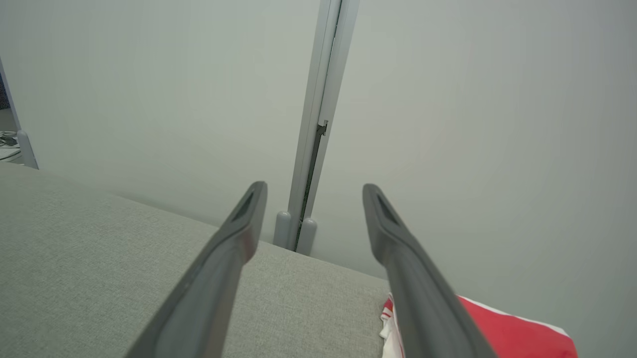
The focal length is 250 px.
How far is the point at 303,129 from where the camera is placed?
552 mm

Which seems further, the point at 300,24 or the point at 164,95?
the point at 164,95

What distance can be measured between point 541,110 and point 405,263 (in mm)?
543

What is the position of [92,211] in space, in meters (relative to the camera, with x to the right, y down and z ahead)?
(-0.341, 0.054, 0.359)

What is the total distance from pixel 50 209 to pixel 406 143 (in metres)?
0.61

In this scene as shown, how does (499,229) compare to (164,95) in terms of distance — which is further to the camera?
(164,95)

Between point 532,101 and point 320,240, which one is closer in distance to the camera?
point 532,101

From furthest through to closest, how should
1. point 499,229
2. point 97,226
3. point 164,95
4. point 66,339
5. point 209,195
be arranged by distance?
point 209,195, point 164,95, point 499,229, point 97,226, point 66,339

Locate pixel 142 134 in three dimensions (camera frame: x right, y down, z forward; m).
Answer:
(-0.484, -0.116, 0.664)

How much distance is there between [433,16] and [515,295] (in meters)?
0.67

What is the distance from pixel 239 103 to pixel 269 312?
17.78 inches

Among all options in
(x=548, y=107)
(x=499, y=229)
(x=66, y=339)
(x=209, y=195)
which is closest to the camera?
(x=66, y=339)

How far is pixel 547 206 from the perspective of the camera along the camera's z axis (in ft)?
1.61

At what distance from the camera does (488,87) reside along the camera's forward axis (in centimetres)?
43.6

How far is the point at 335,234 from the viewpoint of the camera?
2.124 feet

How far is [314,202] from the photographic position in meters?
0.62

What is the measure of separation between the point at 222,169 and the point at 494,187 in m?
0.64

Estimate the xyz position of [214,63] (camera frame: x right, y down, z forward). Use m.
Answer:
(-0.230, -0.250, 0.539)

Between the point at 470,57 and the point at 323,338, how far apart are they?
494 millimetres

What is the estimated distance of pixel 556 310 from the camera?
1.888 feet

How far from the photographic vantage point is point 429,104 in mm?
470

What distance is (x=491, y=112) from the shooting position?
0.45 meters

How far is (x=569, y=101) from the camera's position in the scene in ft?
1.35
